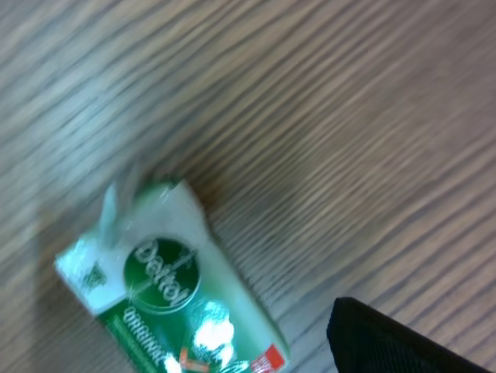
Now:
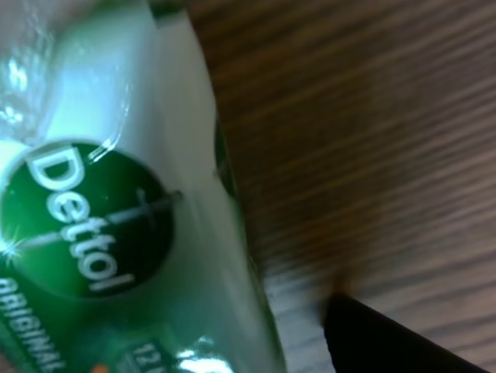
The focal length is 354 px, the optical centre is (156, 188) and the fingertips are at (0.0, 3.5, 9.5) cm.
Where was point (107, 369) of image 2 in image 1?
[187, 351]
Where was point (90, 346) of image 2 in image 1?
[176, 339]
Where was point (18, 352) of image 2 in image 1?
[142, 356]
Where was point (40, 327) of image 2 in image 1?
[151, 335]
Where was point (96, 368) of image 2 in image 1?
[181, 352]
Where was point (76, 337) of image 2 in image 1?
[169, 335]
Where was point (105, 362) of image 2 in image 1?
[185, 347]
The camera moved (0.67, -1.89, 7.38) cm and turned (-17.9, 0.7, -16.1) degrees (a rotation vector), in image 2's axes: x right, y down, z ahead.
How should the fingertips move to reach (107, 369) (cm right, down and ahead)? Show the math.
In image 1: (187, 351)
Lens distortion: small
Without the rotation = (187, 351) rotated by (17.9, -0.7, 16.1) degrees = (152, 233)
Disparity in y = 233 − 369 = -136 px
Pixels from centre = 233 − 188 = 45 px
Depth = (focal length × move down − pixels from centre × move ahead) / disparity = (354 × (-1.89) − 45 × 7.38) / (-136) = (-669.06 − 332.1) / (-136) = -1001.16 / (-136) = 7.4 cm
Right of the camera = (x − centre x) × depth / focal length = (107 − 156) × 7.4 / 354 = -1.0 cm
Down from the camera = (y − centre y) × depth / focal length = (369 − 188) × 7.4 / 354 = 3.8 cm
From the fingertips = (right, down, depth) − fingertips = (-1.0, 3.8, 7.4) − (0.0, 3.5, 9.5) = (-1.0, 0.3, -2.1) cm
Between the fingers? yes
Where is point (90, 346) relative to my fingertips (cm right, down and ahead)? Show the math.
In image 1: (176, 339)
Lens distortion: small
Without the rotation = (176, 339) rotated by (17.9, -0.7, 16.1) degrees = (146, 221)
Disparity in y = 221 − 346 = -125 px
Pixels from centre = 221 − 188 = 33 px
Depth = (focal length × move down − pixels from centre × move ahead) / disparity = (354 × (-1.89) − 33 × 7.38) / (-125) = (-669.06 − 243.54) / (-125) = -912.6 / (-125) = 7.3 cm
Right of the camera = (x − centre x) × depth / focal length = (90 − 156) × 7.3 / 354 = -1.4 cm
Down from the camera = (y − centre y) × depth / focal length = (346 − 188) × 7.3 / 354 = 3.3 cm
From the fingertips = (right, down, depth) − fingertips = (-1.4, 3.3, 7.3) − (0.0, 3.5, 9.5) = (-1.4, -0.2, -2.2) cm
Between the fingers? maybe
